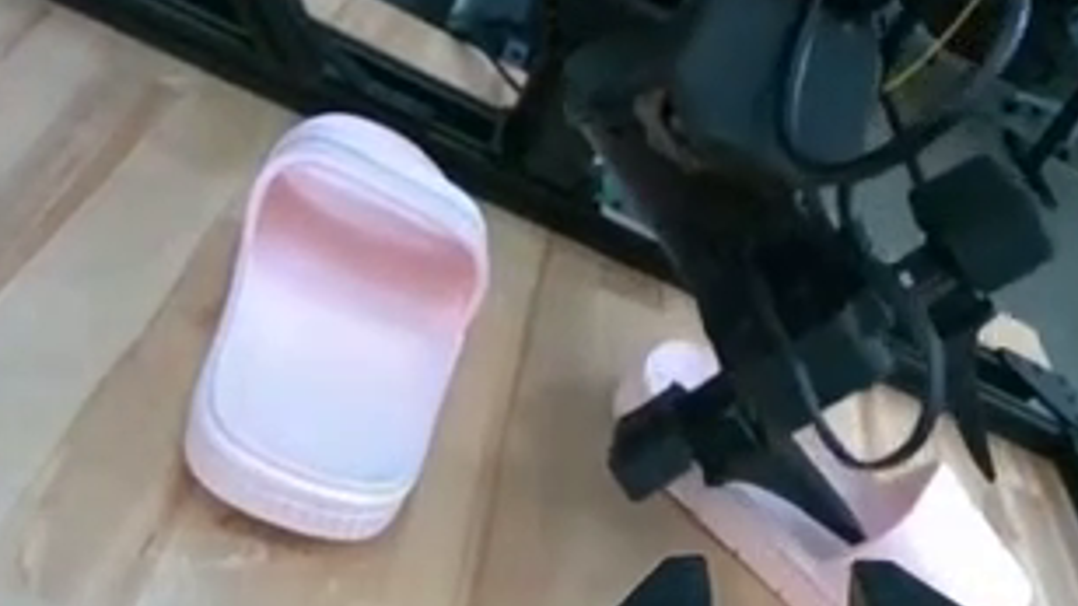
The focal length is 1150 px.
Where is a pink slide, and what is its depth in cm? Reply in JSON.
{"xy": [358, 288], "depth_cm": 45.9}
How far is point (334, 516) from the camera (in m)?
0.366
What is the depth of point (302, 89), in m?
0.576
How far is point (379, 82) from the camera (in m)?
0.610
